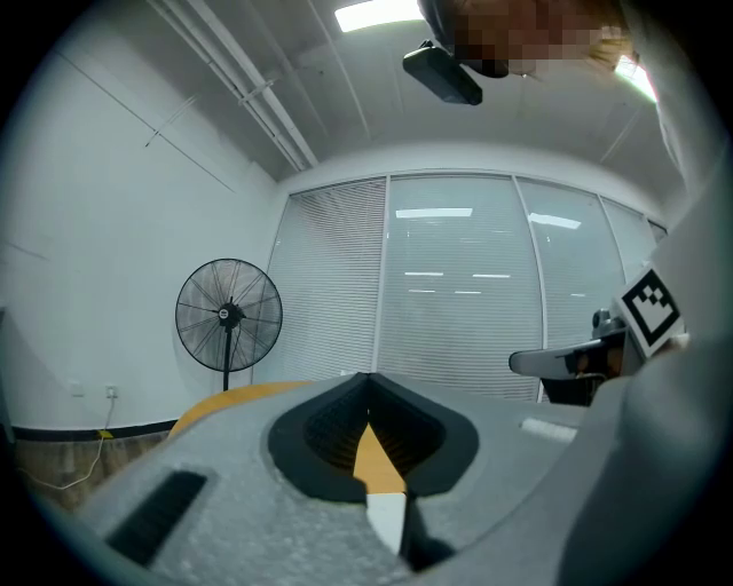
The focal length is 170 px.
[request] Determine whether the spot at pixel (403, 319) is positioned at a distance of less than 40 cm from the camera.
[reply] No.
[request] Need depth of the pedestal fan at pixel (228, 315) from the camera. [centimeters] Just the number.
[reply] 98.1
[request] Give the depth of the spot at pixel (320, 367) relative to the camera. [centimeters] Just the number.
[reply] 113.1
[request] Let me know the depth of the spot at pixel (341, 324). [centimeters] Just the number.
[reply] 116.6
